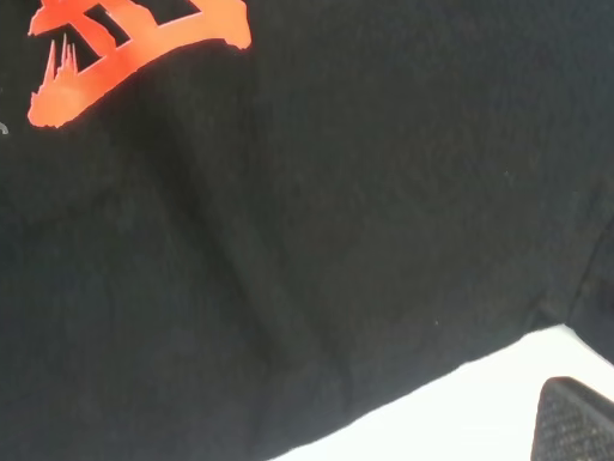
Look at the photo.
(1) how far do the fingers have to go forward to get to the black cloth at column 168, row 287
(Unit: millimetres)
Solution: 83mm
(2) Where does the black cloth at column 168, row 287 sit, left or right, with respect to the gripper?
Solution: left
